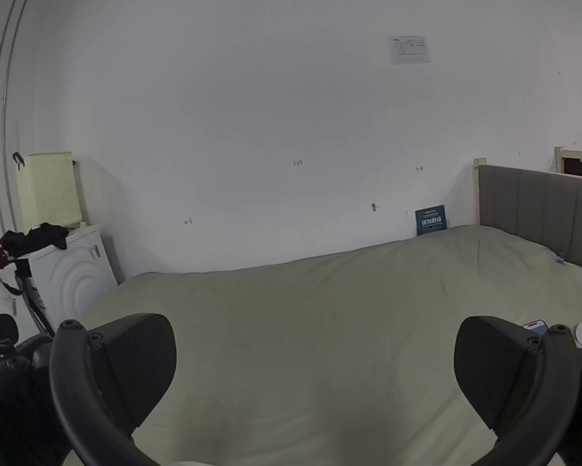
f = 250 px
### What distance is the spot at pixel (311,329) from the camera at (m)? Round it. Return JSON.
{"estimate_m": 0.70}

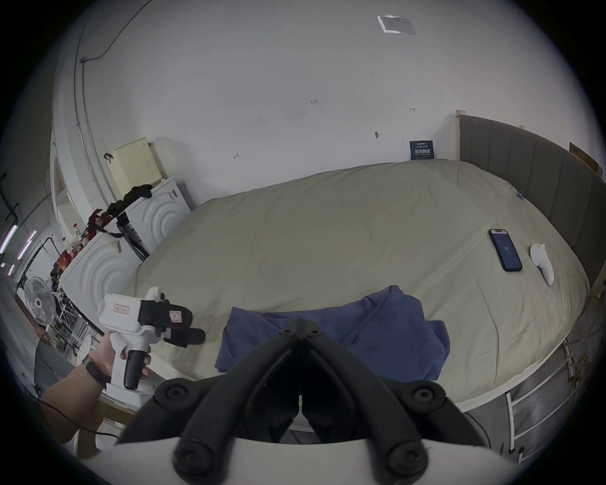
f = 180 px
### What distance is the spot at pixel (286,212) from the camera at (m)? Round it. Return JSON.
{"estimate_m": 0.74}

